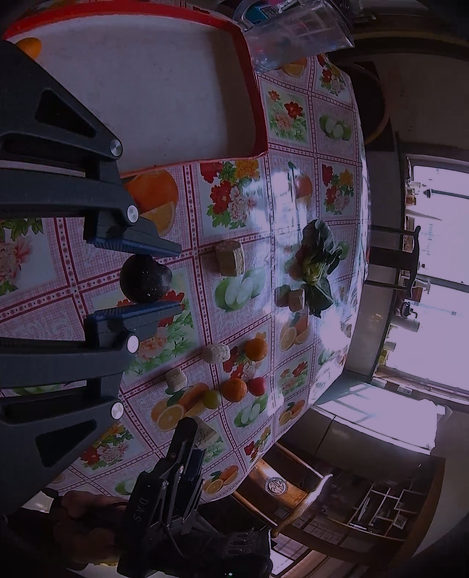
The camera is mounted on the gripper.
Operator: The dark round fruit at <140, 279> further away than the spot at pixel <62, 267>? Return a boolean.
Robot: False
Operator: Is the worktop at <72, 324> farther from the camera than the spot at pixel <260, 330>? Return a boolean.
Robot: False
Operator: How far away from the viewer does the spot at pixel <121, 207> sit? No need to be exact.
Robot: Roughly 71 millimetres.
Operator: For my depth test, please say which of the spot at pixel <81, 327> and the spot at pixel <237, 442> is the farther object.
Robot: Farther: the spot at pixel <237, 442>
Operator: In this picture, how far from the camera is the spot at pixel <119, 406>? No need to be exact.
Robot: Roughly 66 millimetres.
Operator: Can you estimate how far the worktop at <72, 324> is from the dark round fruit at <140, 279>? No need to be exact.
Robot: That's roughly 105 millimetres.
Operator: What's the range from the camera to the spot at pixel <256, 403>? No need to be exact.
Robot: The depth is 366 millimetres.
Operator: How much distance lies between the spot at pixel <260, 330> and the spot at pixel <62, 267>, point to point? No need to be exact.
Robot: Roughly 274 millimetres in a straight line.
